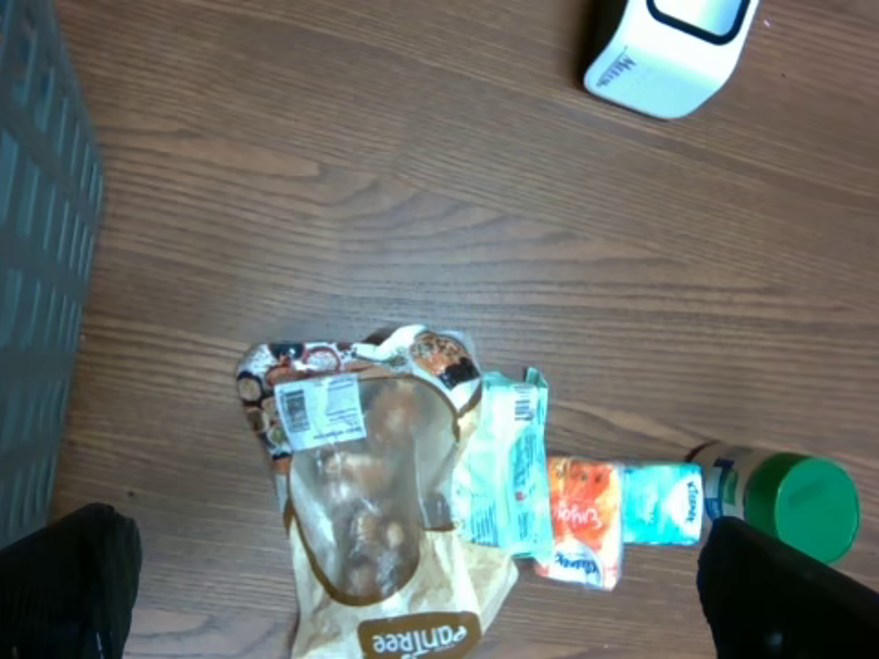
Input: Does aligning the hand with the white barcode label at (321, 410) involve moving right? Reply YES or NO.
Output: NO.
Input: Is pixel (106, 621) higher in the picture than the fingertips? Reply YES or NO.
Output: NO.
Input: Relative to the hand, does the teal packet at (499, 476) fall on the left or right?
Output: right
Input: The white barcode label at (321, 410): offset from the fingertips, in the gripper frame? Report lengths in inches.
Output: left: 2.1, then down: 4.6, then forward: 8.3
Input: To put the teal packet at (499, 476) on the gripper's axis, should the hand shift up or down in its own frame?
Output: down
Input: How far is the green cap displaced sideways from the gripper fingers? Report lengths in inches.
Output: right: 9.3
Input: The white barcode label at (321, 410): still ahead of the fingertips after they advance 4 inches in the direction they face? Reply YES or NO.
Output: YES.
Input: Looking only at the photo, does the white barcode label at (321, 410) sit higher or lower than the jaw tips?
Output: Higher.
